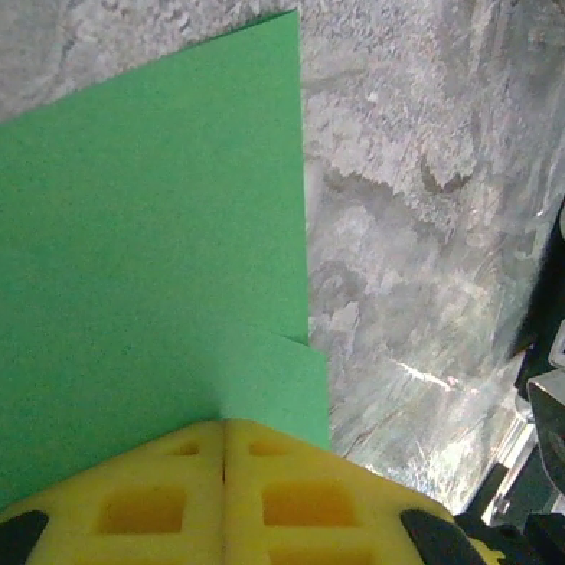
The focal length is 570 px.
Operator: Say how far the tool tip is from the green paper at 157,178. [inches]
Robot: About 2.0 inches.
